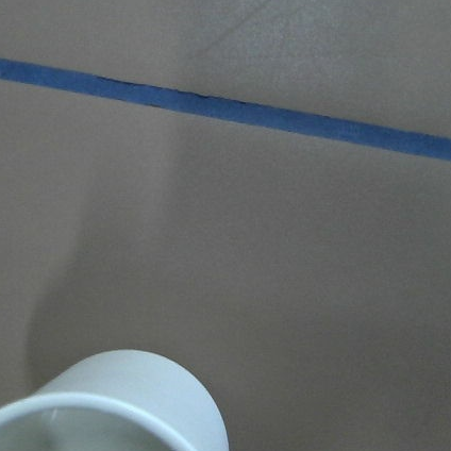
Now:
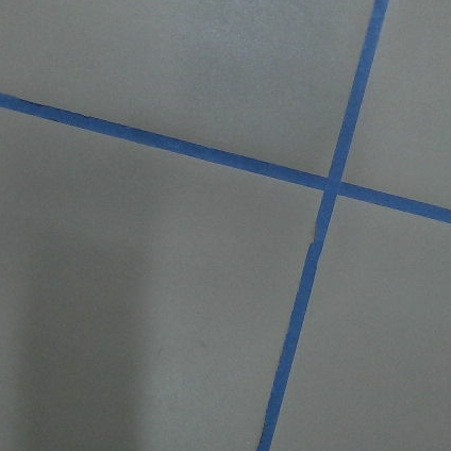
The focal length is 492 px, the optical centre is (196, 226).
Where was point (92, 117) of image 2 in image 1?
[212, 96]
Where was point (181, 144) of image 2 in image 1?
[358, 127]
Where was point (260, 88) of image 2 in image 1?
out of view
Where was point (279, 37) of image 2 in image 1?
out of view
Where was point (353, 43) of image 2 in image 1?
out of view
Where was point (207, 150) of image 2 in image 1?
[402, 135]
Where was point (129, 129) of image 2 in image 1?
[272, 110]
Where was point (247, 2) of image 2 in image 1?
out of view
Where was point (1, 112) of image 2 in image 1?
[72, 99]
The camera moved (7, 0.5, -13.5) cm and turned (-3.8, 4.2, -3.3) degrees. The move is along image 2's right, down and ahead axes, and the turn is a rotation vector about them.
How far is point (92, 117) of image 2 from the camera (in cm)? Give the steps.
Match in image 1: (212, 96)
Lens distortion: small
With the camera's turn undone = (212, 96) rotated by (3.8, -4.2, 3.3) degrees = (184, 61)
Parallax in x = 184 − 92 = 92 px
Pixels from centre = 184 − 196 = -12 px
Depth = (focal length × move right − pixels from centre × move ahead) ÷ parallax = (492 × 7 − (-12) × (-13.5)) ÷ 92 = (3444 − 162) ÷ 92 = 3282 ÷ 92 = 35.7 cm
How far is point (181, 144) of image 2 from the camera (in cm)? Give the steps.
Match in image 1: (358, 127)
Lens distortion: small
With the camera's turn undone = (358, 127) rotated by (3.8, -4.2, 3.3) degrees = (327, 104)
Parallax in x = 327 − 181 = 146 px
Pixels from centre = 327 − 196 = 131 px
Depth = (focal length × move right − pixels from centre × move ahead) ÷ parallax = (492 × 7 − 131 × (-13.5)) ÷ 146 = (3444 − (-1768.5)) ÷ 146 = 5212.5 ÷ 146 = 35.7 cm
